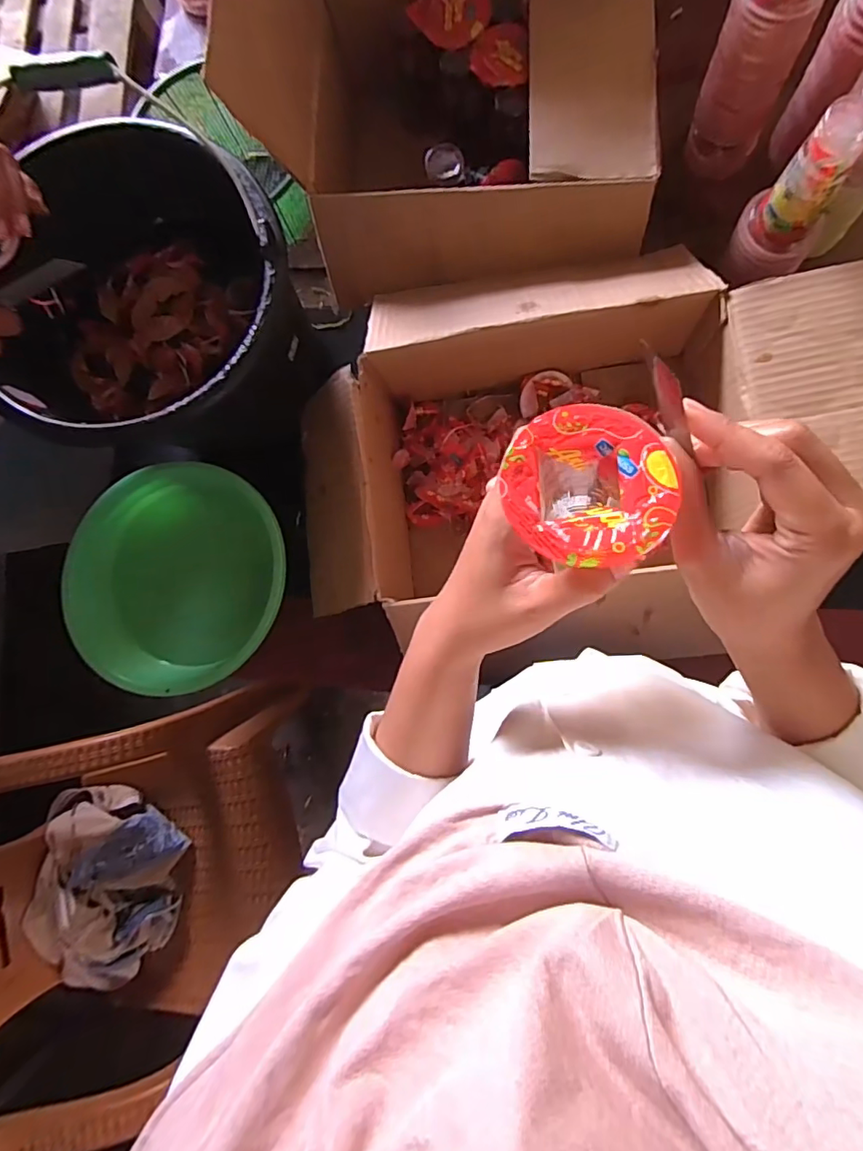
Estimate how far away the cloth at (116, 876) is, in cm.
93.6
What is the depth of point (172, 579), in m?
0.513
